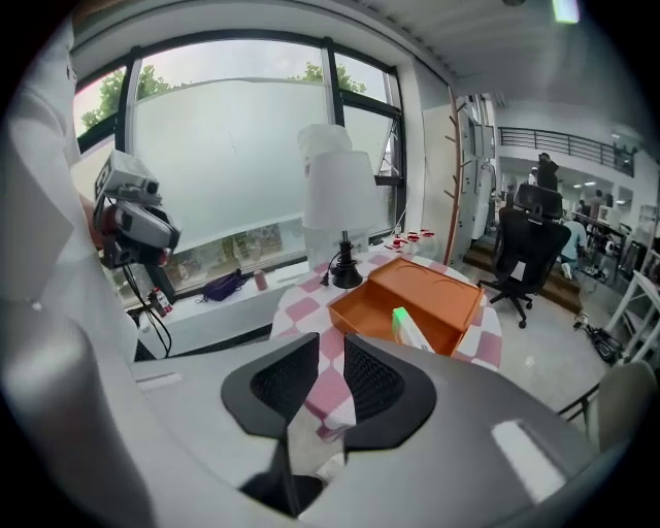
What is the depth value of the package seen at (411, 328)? 9 inches
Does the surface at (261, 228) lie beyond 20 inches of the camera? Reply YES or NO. YES
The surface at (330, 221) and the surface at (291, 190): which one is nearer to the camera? the surface at (330, 221)
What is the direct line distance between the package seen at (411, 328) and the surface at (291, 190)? 51 inches
